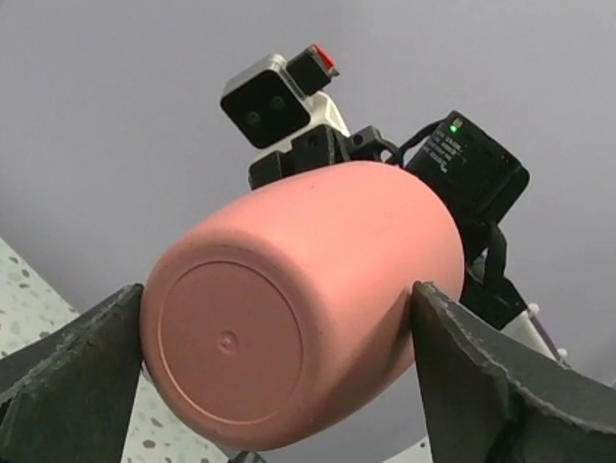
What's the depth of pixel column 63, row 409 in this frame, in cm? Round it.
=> Somewhere near 10 centimetres.
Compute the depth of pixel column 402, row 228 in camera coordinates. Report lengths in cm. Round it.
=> Roughly 16 centimetres.
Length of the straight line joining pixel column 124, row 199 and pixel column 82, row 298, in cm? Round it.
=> About 18 centimetres, straight-line.
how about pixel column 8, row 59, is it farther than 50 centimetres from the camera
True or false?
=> true
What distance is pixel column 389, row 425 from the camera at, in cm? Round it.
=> Looks like 85 centimetres.
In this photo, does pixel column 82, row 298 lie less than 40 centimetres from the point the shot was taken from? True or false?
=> false
